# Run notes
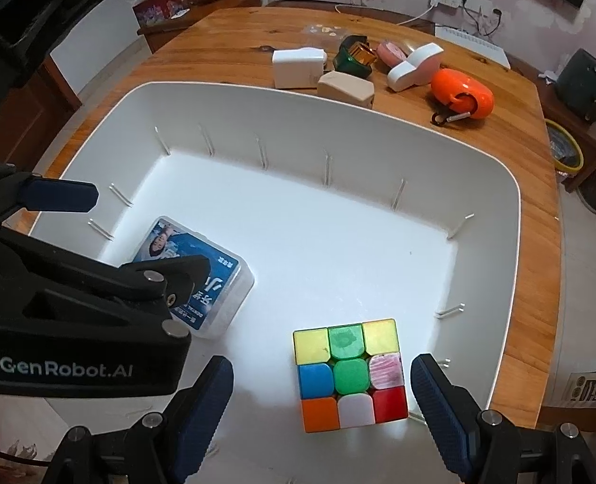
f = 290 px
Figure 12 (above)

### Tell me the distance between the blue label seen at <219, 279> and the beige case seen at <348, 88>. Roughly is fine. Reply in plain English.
The vector from the blue label seen at <219, 279> to the beige case seen at <348, 88> has a length of 22 centimeters.

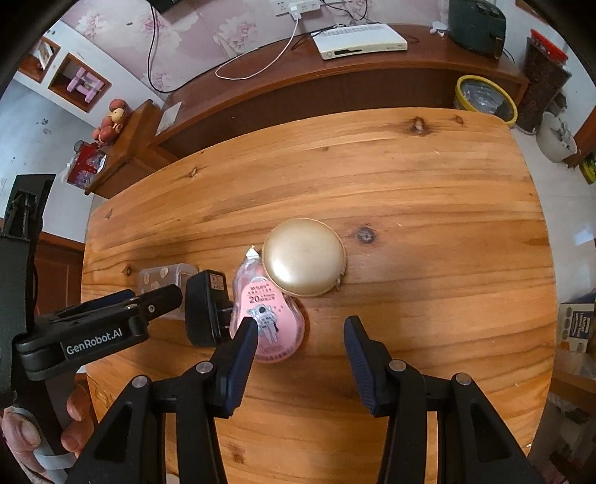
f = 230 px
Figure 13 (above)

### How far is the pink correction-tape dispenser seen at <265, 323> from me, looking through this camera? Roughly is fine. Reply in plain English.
The distance from the camera to the pink correction-tape dispenser seen at <265, 323> is 14 centimeters.

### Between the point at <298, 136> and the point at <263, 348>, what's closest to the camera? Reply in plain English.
The nearer to the camera, of the point at <298, 136> and the point at <263, 348>, is the point at <263, 348>.

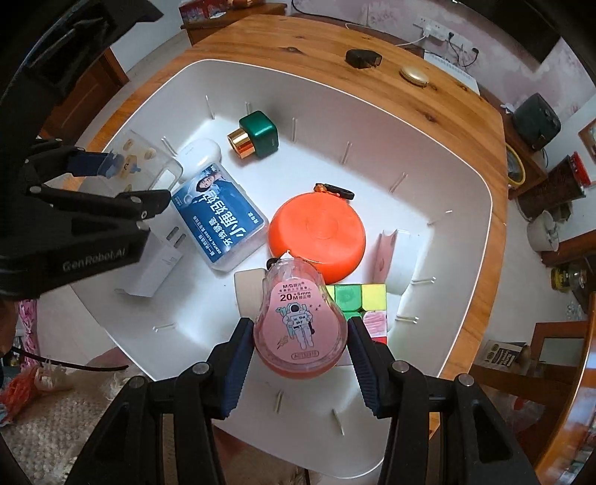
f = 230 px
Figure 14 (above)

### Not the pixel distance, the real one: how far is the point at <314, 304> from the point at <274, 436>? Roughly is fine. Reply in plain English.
As the crow flies, the point at <314, 304> to the point at <274, 436> is 9 centimeters.

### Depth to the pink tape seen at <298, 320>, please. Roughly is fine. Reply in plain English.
The pink tape seen at <298, 320> sits 11 centimeters from the camera.

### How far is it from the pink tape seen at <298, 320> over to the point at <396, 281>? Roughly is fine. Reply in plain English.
The straight-line distance between the pink tape seen at <298, 320> and the point at <396, 281> is 9 centimeters.

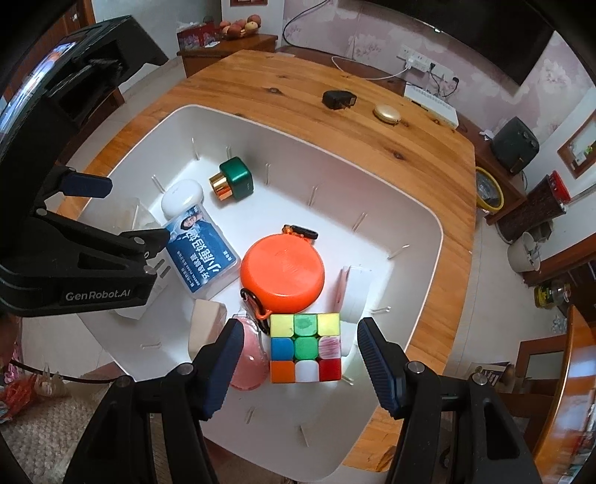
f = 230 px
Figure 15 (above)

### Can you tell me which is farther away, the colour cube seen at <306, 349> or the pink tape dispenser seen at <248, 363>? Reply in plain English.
Of the colour cube seen at <306, 349> and the pink tape dispenser seen at <248, 363>, the camera is farther from the pink tape dispenser.

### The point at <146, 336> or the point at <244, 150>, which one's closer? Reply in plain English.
In the comparison between the point at <244, 150> and the point at <146, 336>, the closer to the camera is the point at <146, 336>.

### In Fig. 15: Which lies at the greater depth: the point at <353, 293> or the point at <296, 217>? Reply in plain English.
Out of the point at <353, 293> and the point at <296, 217>, the one further from the camera is the point at <296, 217>.

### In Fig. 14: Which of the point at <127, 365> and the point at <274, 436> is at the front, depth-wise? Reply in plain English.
Of the point at <274, 436> and the point at <127, 365>, the one nearer the lens is the point at <274, 436>.

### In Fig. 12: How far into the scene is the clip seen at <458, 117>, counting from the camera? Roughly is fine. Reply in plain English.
The depth of the clip seen at <458, 117> is 26 centimeters.

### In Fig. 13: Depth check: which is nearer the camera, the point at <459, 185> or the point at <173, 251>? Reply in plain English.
Checking the point at <459, 185> against the point at <173, 251>, the one with less depth is the point at <459, 185>.

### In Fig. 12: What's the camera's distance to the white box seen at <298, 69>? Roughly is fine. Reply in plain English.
The estimated depth of the white box seen at <298, 69> from the camera is 28 centimeters.

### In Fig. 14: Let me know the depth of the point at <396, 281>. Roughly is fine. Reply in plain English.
From the lens, the point at <396, 281> is about 15 centimeters away.

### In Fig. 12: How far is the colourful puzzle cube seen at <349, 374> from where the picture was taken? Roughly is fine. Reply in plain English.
The colourful puzzle cube seen at <349, 374> sits 13 centimeters from the camera.

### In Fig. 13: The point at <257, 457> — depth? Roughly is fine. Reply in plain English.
The estimated depth of the point at <257, 457> from the camera is 15 centimeters.

